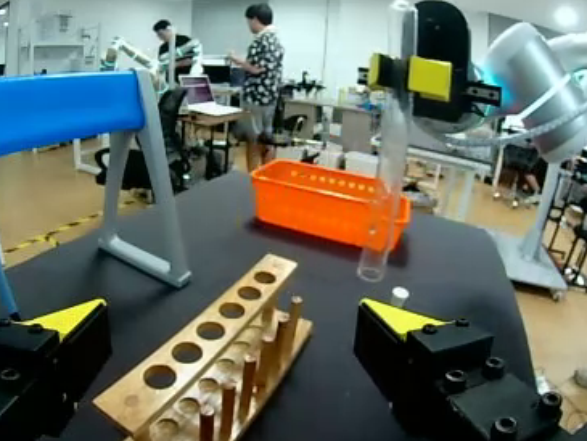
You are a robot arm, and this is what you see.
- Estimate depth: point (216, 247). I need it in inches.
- approx. 21.0 in
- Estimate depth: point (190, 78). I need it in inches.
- approx. 87.4 in
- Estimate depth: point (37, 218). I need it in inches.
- approx. 76.8 in
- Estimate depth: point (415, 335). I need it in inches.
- approx. 3.0 in
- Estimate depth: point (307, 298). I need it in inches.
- approx. 17.6 in
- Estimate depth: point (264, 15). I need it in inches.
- approx. 95.7 in
